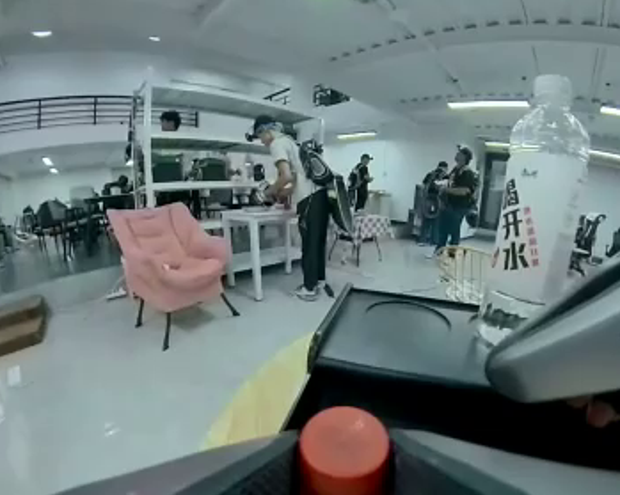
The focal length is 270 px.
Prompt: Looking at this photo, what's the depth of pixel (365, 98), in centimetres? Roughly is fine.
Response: 433 centimetres

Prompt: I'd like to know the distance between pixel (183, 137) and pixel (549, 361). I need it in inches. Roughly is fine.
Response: 103 inches

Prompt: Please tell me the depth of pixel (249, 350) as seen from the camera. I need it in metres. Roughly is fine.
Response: 1.53 metres

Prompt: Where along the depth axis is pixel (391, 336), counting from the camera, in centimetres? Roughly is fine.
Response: 21 centimetres

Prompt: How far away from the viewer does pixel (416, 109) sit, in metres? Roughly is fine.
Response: 4.67 metres

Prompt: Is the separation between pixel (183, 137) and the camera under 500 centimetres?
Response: Yes

